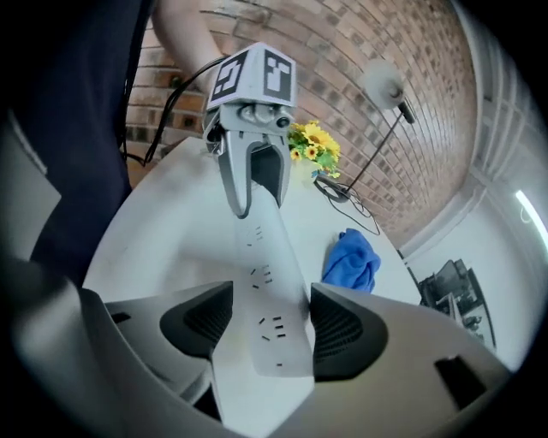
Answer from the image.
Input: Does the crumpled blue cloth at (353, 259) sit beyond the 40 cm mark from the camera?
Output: Nope
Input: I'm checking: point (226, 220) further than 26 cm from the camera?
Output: Nope
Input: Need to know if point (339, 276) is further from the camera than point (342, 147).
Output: Nope
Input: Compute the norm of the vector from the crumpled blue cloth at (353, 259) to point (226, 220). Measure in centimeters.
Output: Straight line: 20.3 cm.
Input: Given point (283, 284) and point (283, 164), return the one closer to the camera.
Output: That would be point (283, 284).
